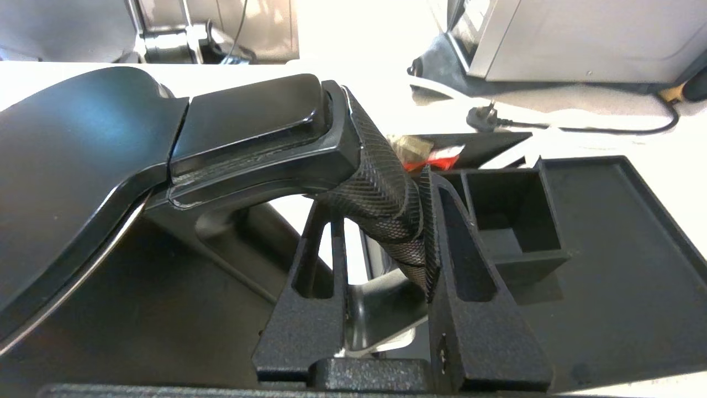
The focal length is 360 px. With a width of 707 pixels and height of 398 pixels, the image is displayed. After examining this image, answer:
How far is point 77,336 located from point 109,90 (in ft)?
0.215

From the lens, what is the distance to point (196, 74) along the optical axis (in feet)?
1.606

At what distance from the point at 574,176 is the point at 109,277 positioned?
1.541ft

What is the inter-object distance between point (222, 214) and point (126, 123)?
3.4cm

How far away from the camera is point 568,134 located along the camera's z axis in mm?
466

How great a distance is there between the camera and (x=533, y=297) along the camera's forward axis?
0.338 m

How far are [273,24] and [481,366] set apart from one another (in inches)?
65.15

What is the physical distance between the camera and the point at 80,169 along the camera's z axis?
0.083 meters

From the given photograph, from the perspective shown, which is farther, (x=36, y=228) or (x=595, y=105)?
(x=595, y=105)

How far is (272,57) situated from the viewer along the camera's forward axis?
1.621 m

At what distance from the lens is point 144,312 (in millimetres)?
87

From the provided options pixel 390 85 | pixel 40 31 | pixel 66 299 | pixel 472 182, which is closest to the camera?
pixel 66 299

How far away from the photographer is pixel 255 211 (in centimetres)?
10.4

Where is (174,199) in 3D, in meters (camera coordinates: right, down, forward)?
(-0.040, 0.000, 0.079)

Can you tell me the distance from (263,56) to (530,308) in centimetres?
158.8

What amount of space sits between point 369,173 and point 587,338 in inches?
13.32

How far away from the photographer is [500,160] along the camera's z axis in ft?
1.120

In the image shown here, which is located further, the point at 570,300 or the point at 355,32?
the point at 355,32

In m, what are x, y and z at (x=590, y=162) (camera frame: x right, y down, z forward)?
(0.287, -0.048, 0.433)

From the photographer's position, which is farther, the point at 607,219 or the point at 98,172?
the point at 607,219

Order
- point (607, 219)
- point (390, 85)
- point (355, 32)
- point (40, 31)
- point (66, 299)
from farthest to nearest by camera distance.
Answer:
point (40, 31) > point (355, 32) > point (390, 85) > point (607, 219) > point (66, 299)

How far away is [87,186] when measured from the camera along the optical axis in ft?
0.258

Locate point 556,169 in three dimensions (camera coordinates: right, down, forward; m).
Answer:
(0.240, -0.038, 0.425)
